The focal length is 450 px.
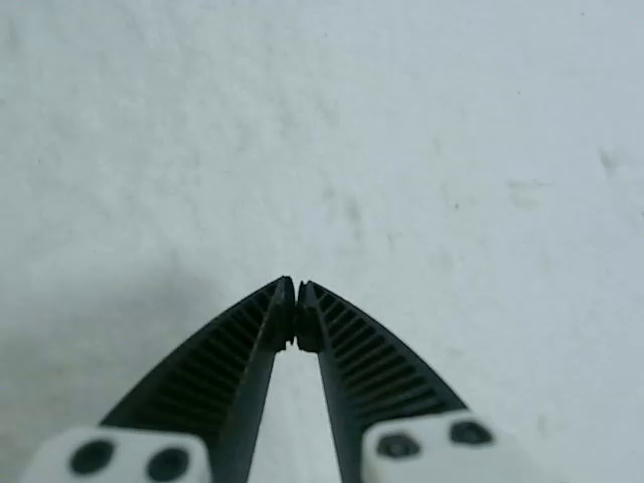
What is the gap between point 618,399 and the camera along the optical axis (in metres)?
0.215

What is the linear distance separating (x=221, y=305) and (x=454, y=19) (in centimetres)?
19.2

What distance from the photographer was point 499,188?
0.737ft

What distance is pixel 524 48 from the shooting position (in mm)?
253

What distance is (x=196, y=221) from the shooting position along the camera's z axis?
0.173m

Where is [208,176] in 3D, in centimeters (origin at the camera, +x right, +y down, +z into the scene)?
(-5.0, -2.6, 17.9)

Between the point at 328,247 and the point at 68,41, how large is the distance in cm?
13.0

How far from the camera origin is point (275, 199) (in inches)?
7.35

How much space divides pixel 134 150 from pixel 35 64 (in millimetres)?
48

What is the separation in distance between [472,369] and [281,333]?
106 mm

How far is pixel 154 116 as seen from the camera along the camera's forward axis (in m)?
0.180

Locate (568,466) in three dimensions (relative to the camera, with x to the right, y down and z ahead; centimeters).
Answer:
(10.1, 9.8, 19.8)

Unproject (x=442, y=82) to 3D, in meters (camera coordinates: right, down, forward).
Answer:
(0.053, -0.080, 0.228)

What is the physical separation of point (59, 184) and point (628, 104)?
298mm

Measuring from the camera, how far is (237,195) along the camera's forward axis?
18.1cm

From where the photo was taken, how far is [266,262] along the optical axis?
0.178 meters

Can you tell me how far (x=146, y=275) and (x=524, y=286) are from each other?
0.545 feet

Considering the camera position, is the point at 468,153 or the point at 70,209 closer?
the point at 70,209

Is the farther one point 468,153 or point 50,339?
point 468,153

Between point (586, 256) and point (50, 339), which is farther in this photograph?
point (586, 256)

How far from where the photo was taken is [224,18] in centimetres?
20.2
